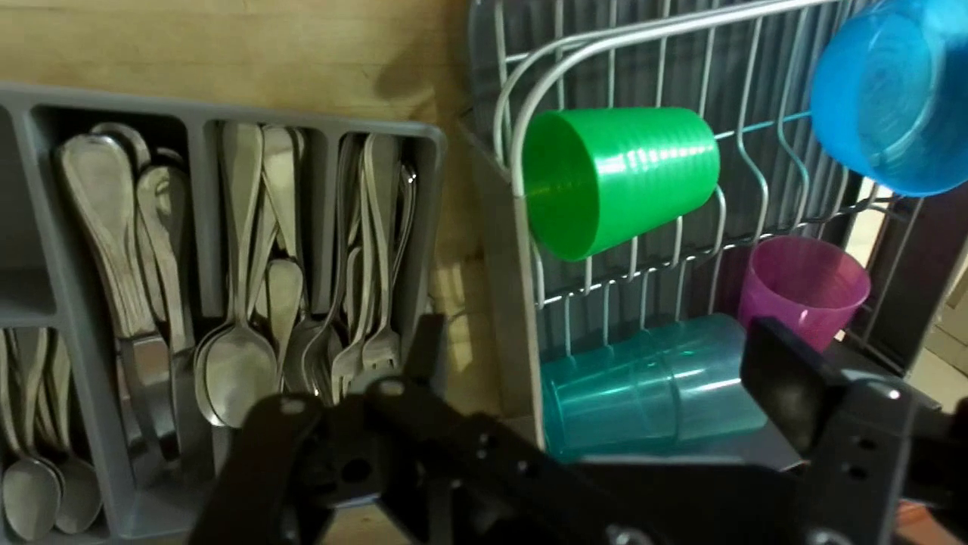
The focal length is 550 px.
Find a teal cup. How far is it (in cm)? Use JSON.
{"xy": [653, 389], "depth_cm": 38.4}
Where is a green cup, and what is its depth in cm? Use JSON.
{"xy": [623, 178], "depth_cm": 25.1}
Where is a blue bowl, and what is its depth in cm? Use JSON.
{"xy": [892, 98], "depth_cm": 35.9}
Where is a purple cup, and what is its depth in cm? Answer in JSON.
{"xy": [805, 284], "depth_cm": 41.4}
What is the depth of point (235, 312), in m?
0.33
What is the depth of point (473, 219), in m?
0.38
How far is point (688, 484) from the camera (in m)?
0.09
